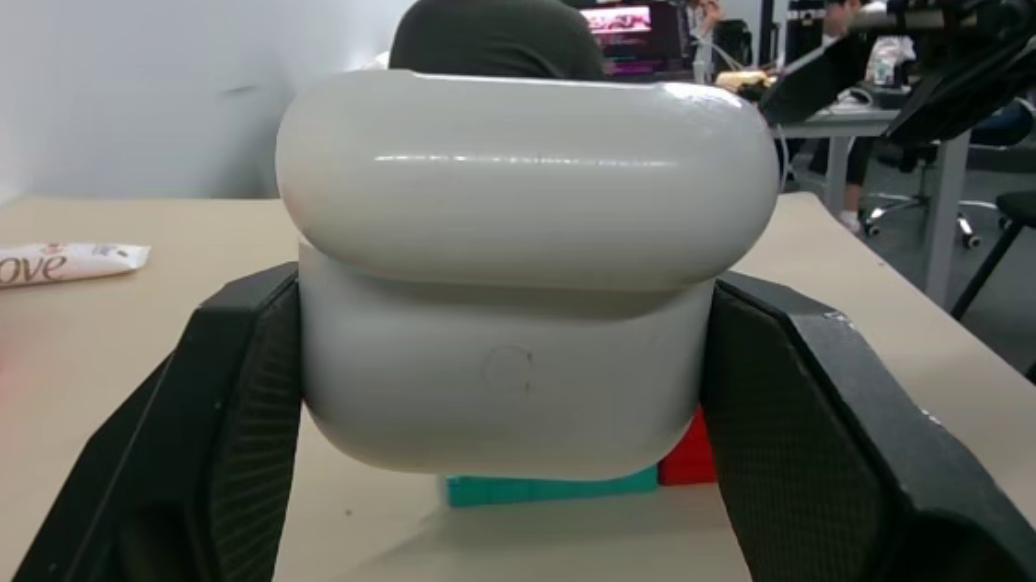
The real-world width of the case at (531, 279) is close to 4.9 cm.
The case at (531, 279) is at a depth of 7.8 cm.
